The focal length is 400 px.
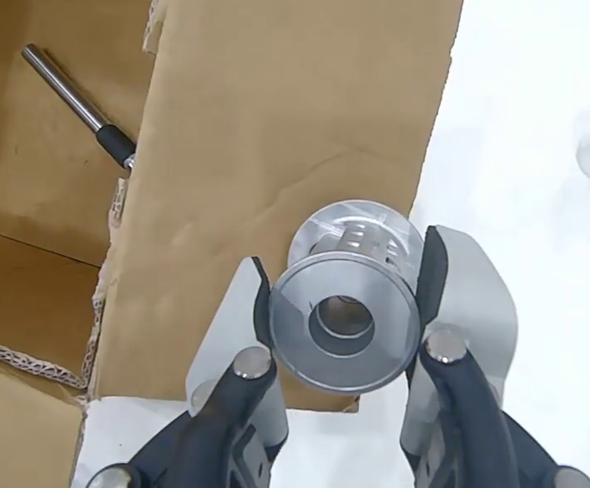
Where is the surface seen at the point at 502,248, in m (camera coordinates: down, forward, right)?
(0.006, 0.265, 0.144)

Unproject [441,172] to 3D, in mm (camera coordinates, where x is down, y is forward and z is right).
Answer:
(-48, 276, 102)

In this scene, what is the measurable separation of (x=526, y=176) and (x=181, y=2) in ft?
0.758

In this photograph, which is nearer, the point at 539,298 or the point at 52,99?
the point at 539,298

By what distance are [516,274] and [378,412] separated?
0.470 feet

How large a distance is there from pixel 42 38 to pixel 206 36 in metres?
0.300

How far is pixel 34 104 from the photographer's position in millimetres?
375

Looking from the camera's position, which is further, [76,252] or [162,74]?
[76,252]

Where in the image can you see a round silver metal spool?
(341, 328)

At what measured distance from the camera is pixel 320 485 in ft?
1.035

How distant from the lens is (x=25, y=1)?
1.227ft

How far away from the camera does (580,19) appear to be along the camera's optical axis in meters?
0.243

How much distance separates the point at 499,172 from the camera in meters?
0.263

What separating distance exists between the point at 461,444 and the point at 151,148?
0.142 metres

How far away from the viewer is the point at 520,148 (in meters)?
0.258

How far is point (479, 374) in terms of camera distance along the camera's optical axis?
75mm

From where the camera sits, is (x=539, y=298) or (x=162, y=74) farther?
(x=539, y=298)

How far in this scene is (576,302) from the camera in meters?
0.251
